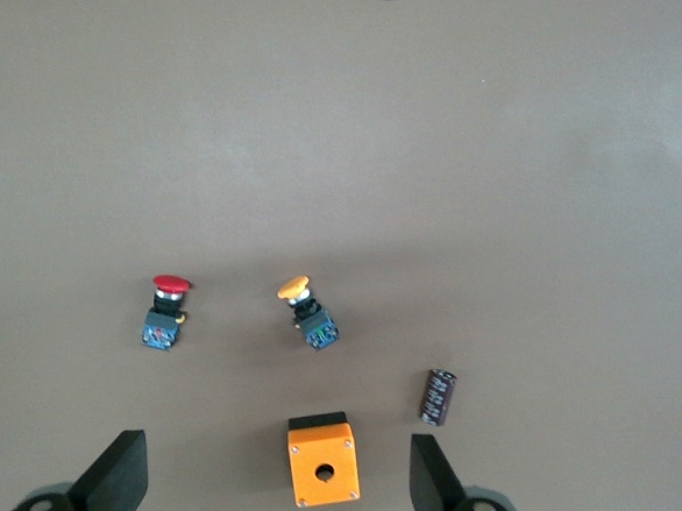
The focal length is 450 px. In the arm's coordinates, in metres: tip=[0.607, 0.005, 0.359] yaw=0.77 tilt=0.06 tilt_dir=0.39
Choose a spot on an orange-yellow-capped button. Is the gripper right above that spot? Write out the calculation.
Orange-yellow-capped button: at (295, 285)
Where the gripper would land: (283, 293)
Gap right in the picture ≈ 0.013 m
Gap up in the picture ≈ 0.009 m
Picture right, in the arm's axes = (cos(yaw), sin(yaw)) = (cos(0.77), sin(0.77)) = (0.718, 0.696)
Picture up, in the arm's axes = (-sin(yaw), cos(yaw)) = (-0.696, 0.718)
Move = gap right × picture right + gap up × picture up = 0.013 × (0.718, 0.696) + 0.009 × (-0.696, 0.718) = (0.003, 0.016) m
Target = tip + move = (0.607, 0.005) + (0.003, 0.016) = (0.610, 0.021) m
Distance to move = √(0.003² + 0.016²) = 0.016 m
Lined up (within 0.02 m)? 0.016 < 0.02, so yes
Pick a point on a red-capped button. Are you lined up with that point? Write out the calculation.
Red-capped button: at (171, 284)
Where the gripper would land: (283, 293)
Gap right in the picture ≈ -0.122 m
Gap up in the picture ≈ 0.014 m
Picture right, in the arm's axes = (cos(yaw), sin(yaw)) = (cos(0.77), sin(0.77)) = (0.718, 0.696)
Picture up, in the arm's axes = (-sin(yaw), cos(yaw)) = (-0.696, 0.718)
Move = gap right × picture right + gap up × picture up = -0.122 × (0.718, 0.696) + 0.014 × (-0.696, 0.718) = (-0.097, -0.075) m
Target = tip + move = (0.607, 0.005) + (-0.097, -0.075) = (0.510, -0.070) m
Distance to move = √((-0.097)² + (-0.075)²) = 0.123 m
Lined up (within 0.02 m)? 0.123 ≥ 0.02, so no
